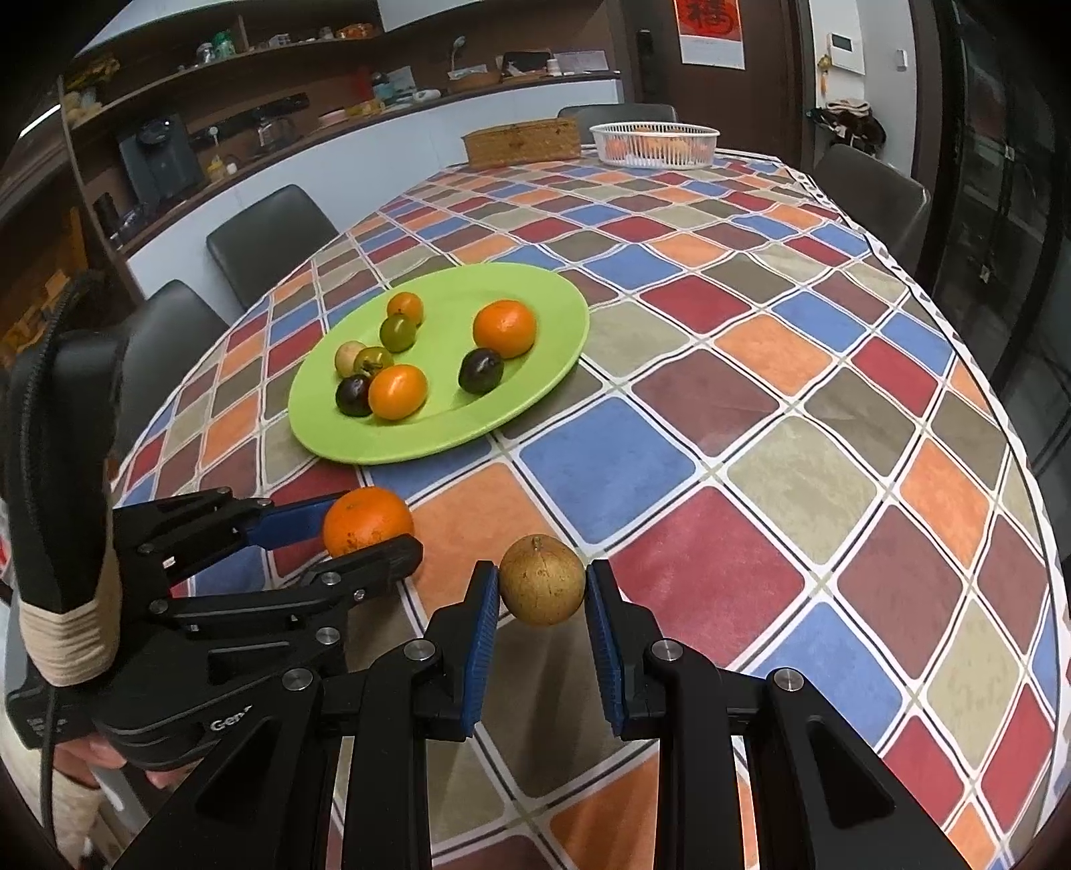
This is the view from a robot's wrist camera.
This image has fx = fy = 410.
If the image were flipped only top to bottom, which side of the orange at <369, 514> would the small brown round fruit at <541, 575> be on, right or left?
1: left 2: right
2
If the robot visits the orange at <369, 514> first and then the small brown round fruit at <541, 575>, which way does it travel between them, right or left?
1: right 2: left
1
